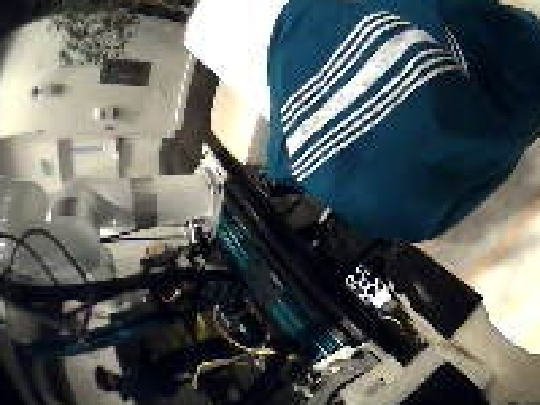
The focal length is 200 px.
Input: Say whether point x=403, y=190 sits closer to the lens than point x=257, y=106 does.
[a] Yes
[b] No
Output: a
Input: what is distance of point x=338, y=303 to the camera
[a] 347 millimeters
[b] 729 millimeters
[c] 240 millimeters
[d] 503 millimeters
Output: c
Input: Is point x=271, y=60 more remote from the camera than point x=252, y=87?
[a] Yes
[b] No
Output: b
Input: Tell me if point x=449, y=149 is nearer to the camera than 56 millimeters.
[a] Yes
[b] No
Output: b
